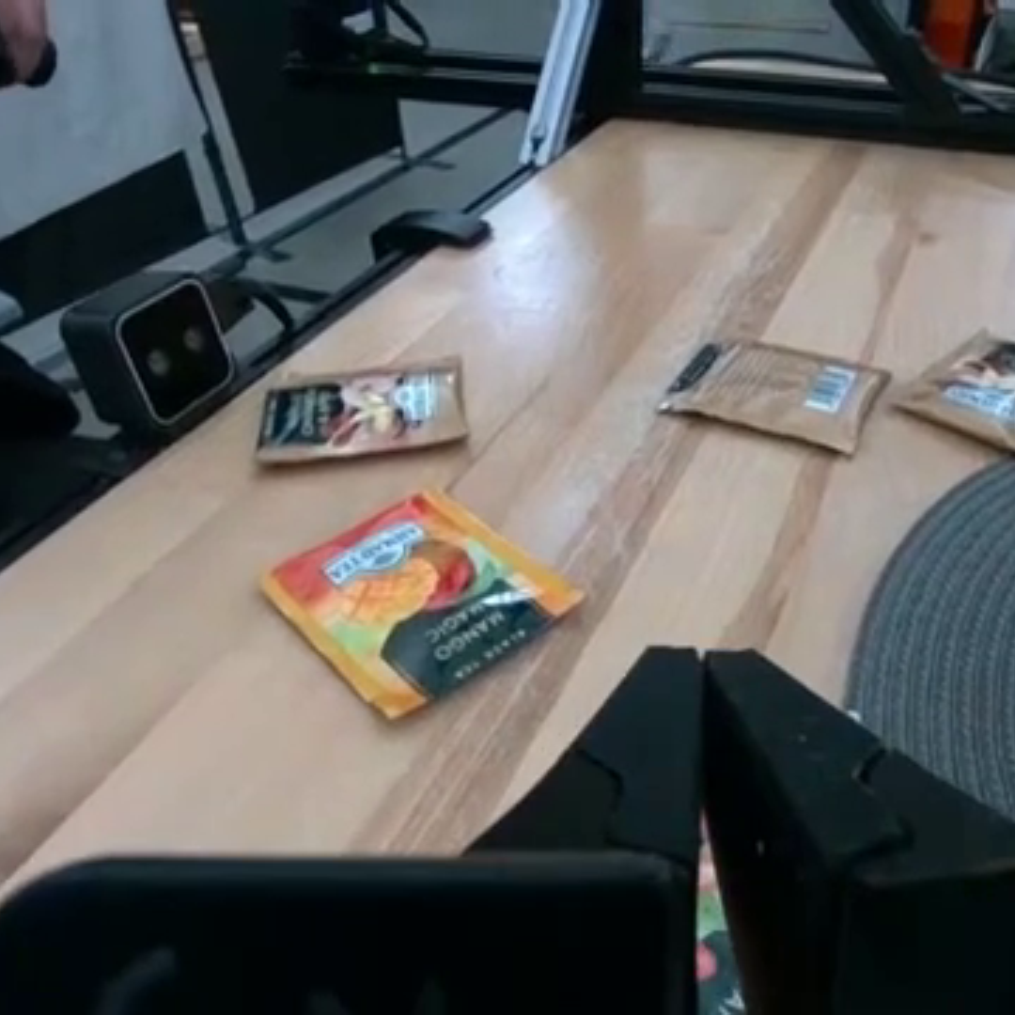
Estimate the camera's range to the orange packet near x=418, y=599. Approx. 265 millimeters.
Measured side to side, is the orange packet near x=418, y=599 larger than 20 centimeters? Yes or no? No.
